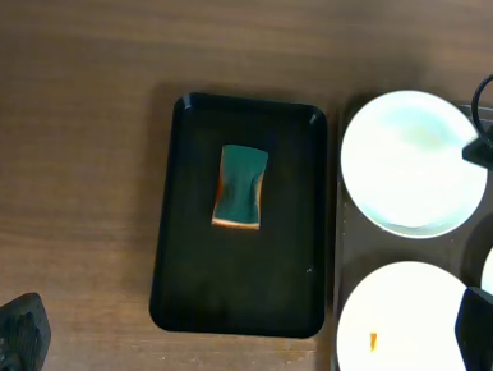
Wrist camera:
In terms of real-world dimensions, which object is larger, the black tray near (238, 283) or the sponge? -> black tray
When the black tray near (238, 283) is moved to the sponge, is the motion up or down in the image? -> up
